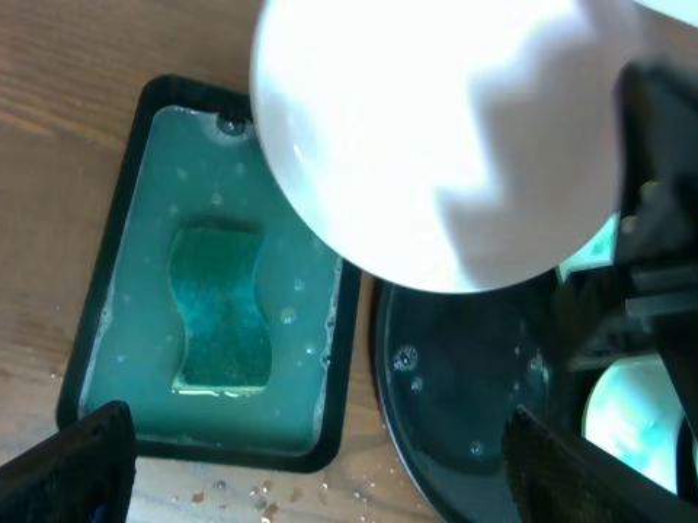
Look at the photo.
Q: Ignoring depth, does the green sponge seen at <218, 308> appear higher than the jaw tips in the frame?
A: Yes.
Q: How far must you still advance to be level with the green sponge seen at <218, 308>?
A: That'd be 22.3 cm.
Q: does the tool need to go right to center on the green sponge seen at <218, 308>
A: no
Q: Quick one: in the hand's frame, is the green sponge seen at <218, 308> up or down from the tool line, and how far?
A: It's 10.9 cm down.
